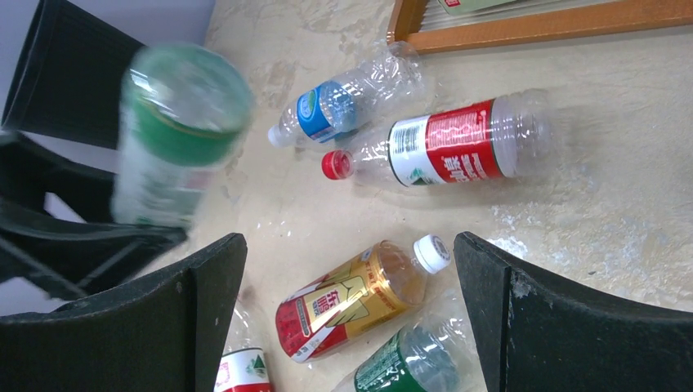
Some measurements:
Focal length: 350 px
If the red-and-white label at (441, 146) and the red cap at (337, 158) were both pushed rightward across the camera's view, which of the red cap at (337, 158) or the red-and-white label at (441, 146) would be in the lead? the red-and-white label
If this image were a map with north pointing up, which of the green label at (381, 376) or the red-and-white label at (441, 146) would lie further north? the red-and-white label
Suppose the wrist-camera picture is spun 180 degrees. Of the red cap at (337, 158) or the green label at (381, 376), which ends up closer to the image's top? the green label
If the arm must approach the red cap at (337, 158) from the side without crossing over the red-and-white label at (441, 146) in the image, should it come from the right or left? left
